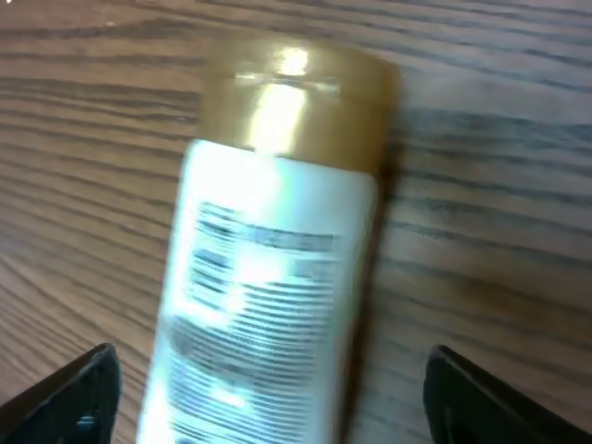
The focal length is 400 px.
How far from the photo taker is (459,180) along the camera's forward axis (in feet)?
0.385

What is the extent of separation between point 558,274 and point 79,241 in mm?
174

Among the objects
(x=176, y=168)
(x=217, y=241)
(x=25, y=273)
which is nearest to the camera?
(x=217, y=241)

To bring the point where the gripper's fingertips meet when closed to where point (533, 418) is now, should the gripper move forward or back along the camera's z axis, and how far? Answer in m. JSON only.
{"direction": "back", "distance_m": 0.032}

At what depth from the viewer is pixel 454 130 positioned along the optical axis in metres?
0.116

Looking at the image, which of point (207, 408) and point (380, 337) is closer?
point (207, 408)

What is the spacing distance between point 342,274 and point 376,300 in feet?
0.107

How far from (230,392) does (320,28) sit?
110 mm

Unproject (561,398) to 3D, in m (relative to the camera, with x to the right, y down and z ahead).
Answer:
(0.073, 0.049, 0.114)

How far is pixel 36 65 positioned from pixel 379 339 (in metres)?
0.181

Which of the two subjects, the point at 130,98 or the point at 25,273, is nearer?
the point at 130,98

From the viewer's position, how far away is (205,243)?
9.7 centimetres

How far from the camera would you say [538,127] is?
110 mm

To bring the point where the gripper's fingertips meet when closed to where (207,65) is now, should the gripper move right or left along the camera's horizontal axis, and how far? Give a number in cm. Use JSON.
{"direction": "left", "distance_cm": 2.5}

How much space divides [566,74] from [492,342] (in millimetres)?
75

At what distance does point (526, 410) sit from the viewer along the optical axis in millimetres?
66

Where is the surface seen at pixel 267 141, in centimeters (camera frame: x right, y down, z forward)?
(-0.7, -1.8, 9.0)

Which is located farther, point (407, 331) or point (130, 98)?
point (130, 98)

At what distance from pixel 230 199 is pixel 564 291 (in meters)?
0.092

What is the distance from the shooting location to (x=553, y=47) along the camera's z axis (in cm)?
10.7

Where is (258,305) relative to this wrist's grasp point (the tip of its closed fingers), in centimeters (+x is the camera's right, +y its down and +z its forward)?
(-0.3, -1.4, 0.1)

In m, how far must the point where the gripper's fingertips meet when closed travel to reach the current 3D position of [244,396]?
0.013

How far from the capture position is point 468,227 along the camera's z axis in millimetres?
118

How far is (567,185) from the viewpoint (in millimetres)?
109

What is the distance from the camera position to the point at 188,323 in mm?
101

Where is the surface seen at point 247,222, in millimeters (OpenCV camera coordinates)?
(-11, 0, 93)

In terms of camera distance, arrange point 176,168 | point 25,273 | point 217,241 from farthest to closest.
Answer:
point 25,273, point 176,168, point 217,241
